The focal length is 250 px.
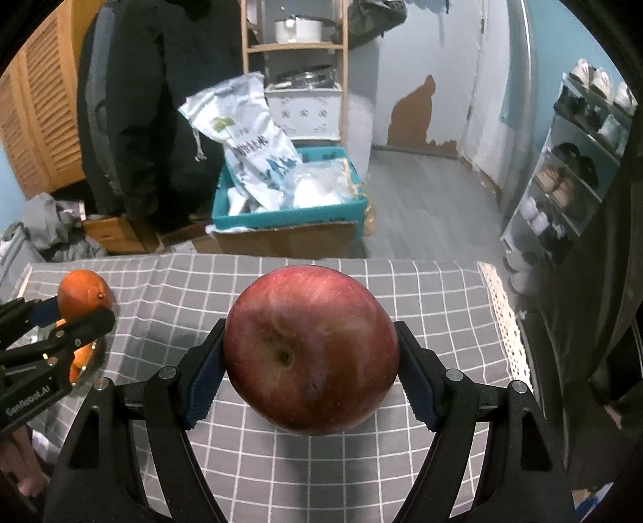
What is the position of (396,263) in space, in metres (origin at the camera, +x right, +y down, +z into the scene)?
(0.133, 0.005, 0.371)

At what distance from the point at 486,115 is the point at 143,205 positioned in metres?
1.85

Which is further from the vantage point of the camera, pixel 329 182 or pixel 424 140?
pixel 424 140

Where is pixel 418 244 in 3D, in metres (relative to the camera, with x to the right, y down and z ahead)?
(0.433, -0.064, 0.935)

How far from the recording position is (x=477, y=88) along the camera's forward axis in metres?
1.05

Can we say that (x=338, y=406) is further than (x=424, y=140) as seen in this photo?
No

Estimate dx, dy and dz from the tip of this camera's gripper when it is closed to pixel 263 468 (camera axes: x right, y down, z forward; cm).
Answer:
(-5.5, 20.0, 7.6)

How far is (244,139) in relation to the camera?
0.51 meters

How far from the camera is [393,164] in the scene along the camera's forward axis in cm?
137.3

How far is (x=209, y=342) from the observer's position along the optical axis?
0.09 meters

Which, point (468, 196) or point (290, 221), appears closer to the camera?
point (290, 221)

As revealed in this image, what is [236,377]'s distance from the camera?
3.41 inches

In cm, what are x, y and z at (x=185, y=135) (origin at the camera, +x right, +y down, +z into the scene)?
(-32.9, -32.8, 53.2)

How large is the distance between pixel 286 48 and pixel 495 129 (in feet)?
4.53

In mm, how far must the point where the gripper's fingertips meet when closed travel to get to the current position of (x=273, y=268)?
253

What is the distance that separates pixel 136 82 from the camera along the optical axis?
0.35m

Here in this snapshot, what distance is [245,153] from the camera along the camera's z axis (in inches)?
19.44

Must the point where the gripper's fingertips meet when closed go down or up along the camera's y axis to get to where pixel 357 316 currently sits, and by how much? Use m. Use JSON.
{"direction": "up", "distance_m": 0.018}

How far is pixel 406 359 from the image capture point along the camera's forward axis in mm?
87

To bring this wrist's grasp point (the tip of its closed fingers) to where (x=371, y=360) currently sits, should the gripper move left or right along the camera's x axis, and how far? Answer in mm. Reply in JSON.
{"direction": "right", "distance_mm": 19}

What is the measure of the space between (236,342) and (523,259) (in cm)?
121.3

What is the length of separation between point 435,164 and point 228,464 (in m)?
1.75

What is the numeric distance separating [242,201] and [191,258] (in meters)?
0.25

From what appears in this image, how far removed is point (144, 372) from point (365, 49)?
1.16 meters

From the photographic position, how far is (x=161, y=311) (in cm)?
32.2

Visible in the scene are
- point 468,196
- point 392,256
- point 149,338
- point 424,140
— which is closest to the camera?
point 149,338

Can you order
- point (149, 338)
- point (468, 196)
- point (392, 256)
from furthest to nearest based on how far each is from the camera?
point (468, 196) > point (392, 256) > point (149, 338)
